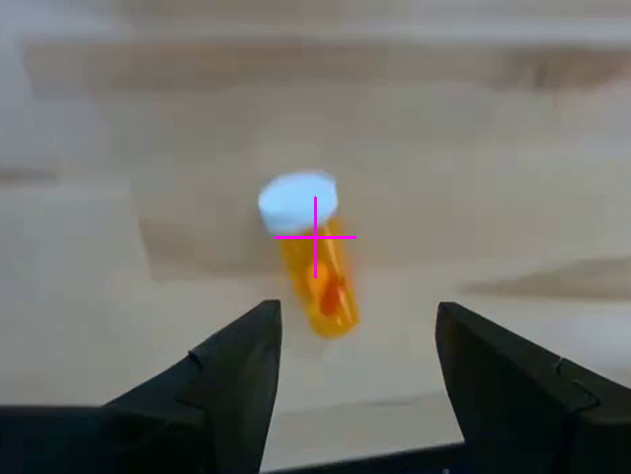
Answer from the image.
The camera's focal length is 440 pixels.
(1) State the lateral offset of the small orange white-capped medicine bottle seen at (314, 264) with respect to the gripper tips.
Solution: 1.5 cm to the left
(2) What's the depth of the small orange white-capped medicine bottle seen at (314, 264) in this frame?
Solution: 17.6 cm
